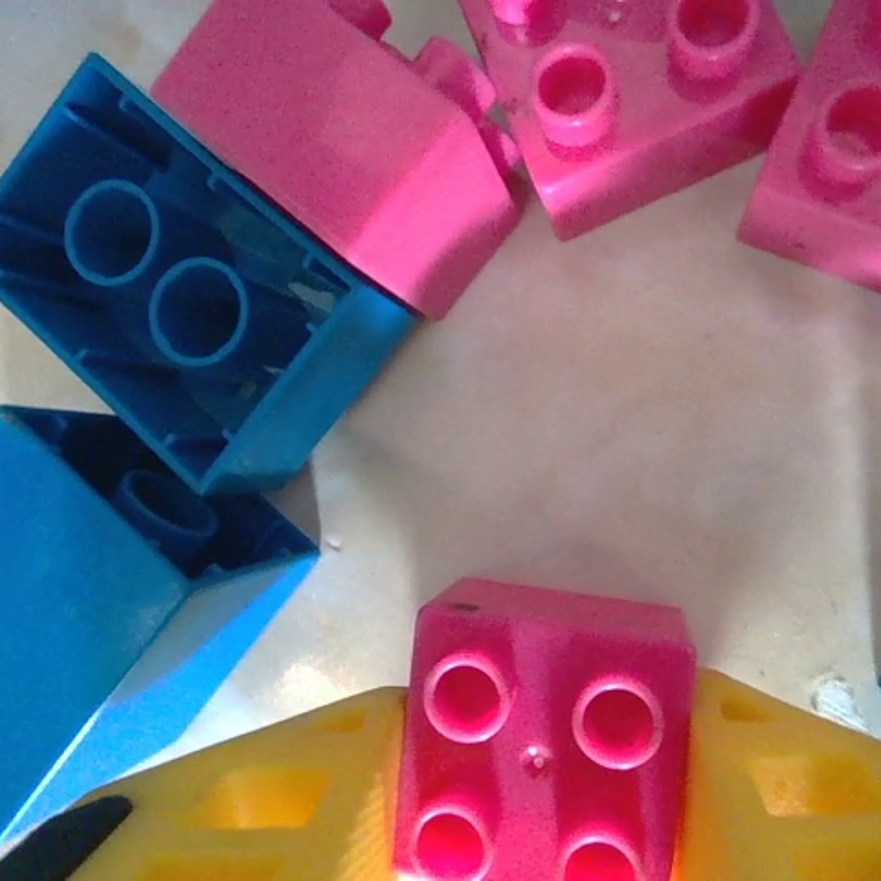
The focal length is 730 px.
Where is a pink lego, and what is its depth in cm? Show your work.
Pixel: (549, 707)
Opposite edges: (407, 725), (684, 752)
Size in the image = √((684 - 407)² + (752 - 725)²) = 278 px
Physical size ≈ 3.1 cm
Distance from the camera = focal length × physical size / size in the image = 730 × 3.1 / 278 = 8.1 cm
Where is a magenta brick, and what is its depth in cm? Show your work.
Pixel: (369, 142)
Opposite edges: (287, 210), (408, 58)
Size in the image = √((408 - 287)² + (210 - 58)²) = 194 px
Physical size ≈ 2.0 cm
Distance from the camera = focal length × physical size / size in the image = 730 × 2.0 / 194 = 7.5 cm
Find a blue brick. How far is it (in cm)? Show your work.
Pixel: (219, 329)
Opposite edges: (13, 163), (331, 424)
Size in the image = √((331 - 13)² + (424 - 163)²) = 411 px
Physical size ≈ 5.0 cm
Distance from the camera = focal length × physical size / size in the image = 730 × 5.0 / 411 = 8.9 cm
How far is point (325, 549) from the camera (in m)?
0.106
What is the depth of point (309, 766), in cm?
6.9
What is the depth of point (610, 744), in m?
0.077
